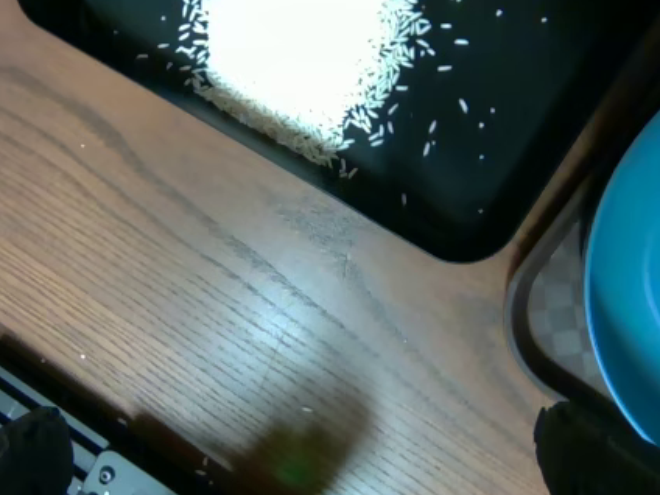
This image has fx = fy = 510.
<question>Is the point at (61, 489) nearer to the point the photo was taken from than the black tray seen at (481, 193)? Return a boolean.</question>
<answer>true</answer>
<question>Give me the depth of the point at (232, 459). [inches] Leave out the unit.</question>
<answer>12</answer>
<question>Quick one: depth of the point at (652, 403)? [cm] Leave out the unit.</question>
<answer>25</answer>
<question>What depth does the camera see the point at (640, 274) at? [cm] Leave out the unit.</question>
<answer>25</answer>
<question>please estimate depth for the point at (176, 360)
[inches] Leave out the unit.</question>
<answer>12</answer>
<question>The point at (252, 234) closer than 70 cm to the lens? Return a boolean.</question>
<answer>true</answer>
